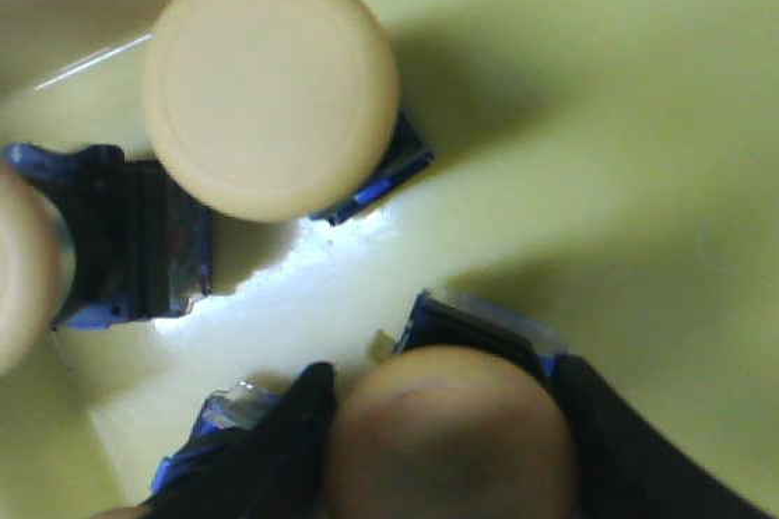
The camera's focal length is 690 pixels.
### Compute the distance along the gripper's forward axis from the finger tips to the yellow tray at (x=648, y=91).
(A) 3.1 inches
(B) 6.2 inches
(A) 3.1 inches

### From the wrist camera, does the yellow tray show up left or right of the gripper?
(A) right
(B) left
(A) right

### In the robot's wrist image, does the tool tip move up or down to aim at the yellow tray?
(A) down
(B) up
(B) up

### I'm trying to aim at the yellow button at (x=272, y=80) — tell me the sideways and up/down shift.
(A) 1.1 inches left; 2.2 inches up
(B) 1.1 inches right; 2.2 inches down
(C) 1.1 inches left; 2.2 inches down
(D) 1.1 inches right; 2.2 inches up
(A) 1.1 inches left; 2.2 inches up

